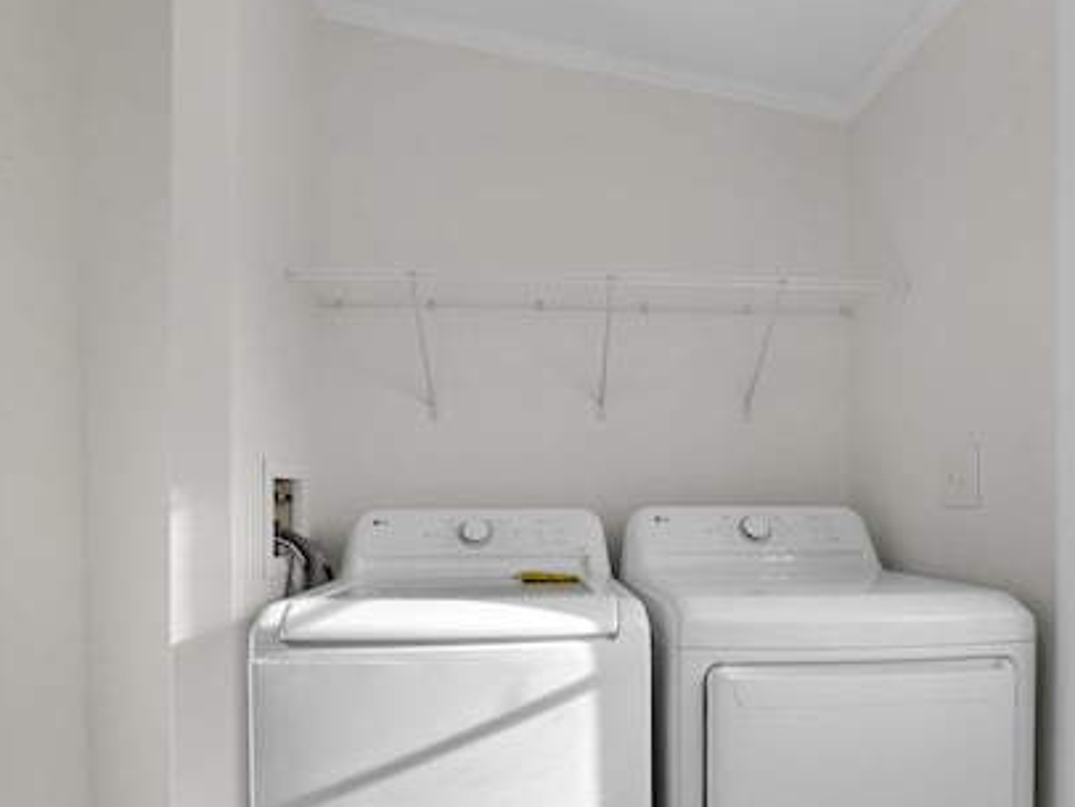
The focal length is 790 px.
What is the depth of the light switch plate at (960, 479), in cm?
169.9
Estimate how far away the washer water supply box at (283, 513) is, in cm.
177.7
